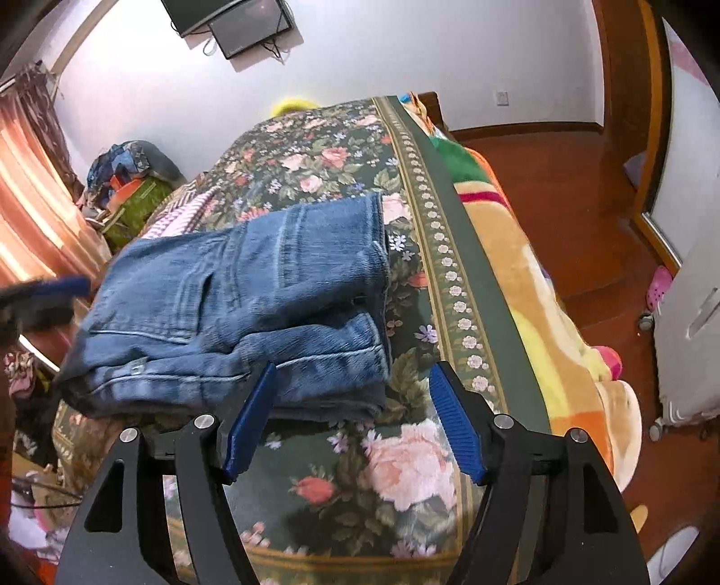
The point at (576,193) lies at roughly 91.9 centimeters from the camera.
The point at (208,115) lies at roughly 124.9 centimeters from the camera.
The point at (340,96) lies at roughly 125.6 centimeters from the camera.
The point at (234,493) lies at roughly 12.6 centimeters from the camera.
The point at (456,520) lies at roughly 11.0 centimeters from the camera.
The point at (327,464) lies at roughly 14.6 centimeters from the camera.
